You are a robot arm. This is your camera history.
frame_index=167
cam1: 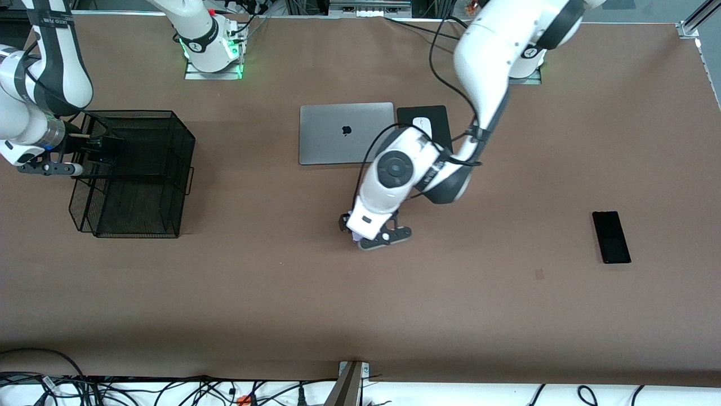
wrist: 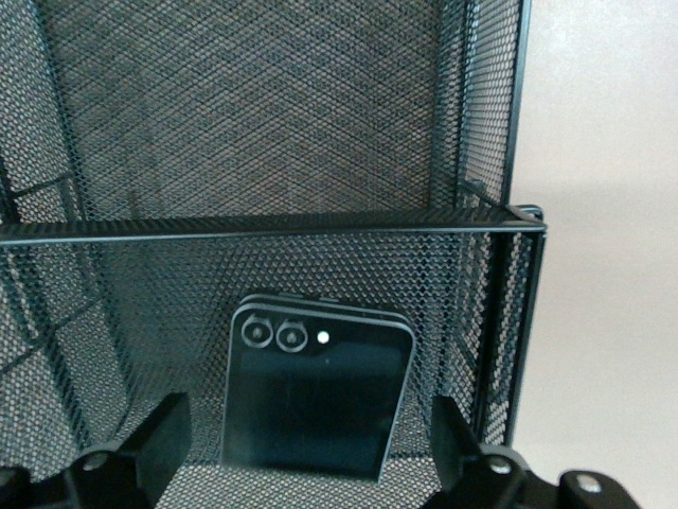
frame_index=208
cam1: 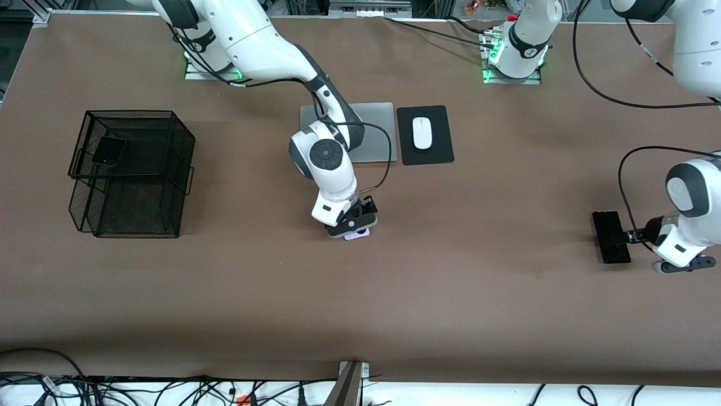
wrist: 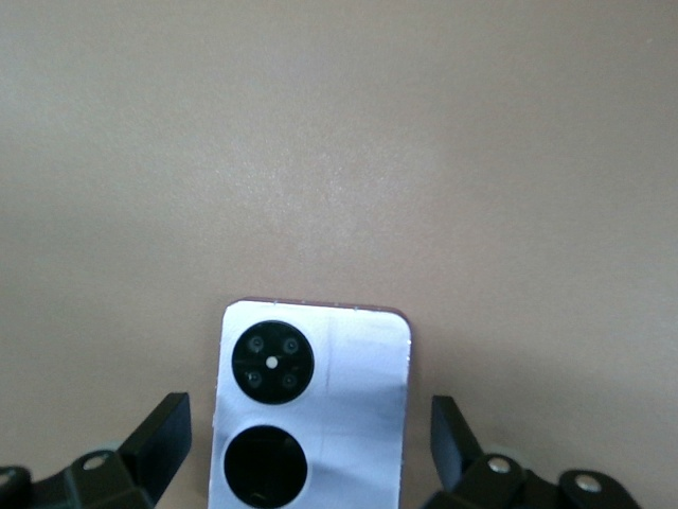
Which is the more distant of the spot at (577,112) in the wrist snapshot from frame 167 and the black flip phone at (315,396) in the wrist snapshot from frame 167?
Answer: The spot at (577,112) in the wrist snapshot from frame 167.
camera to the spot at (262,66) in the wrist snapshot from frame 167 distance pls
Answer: 0.251 m.
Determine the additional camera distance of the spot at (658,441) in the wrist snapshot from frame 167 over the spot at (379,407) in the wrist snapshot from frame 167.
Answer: 0.195 m.
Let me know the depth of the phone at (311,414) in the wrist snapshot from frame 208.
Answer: 0.159 m.
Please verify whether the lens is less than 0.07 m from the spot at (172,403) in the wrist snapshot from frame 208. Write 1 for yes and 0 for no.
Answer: 0
